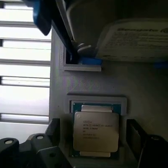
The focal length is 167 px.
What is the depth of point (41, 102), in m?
0.172
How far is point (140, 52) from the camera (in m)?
0.093
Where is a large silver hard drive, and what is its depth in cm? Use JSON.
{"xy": [155, 41], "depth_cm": 6.5}
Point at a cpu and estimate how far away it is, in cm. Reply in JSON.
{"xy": [96, 131], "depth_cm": 15.1}
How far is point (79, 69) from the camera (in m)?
0.127
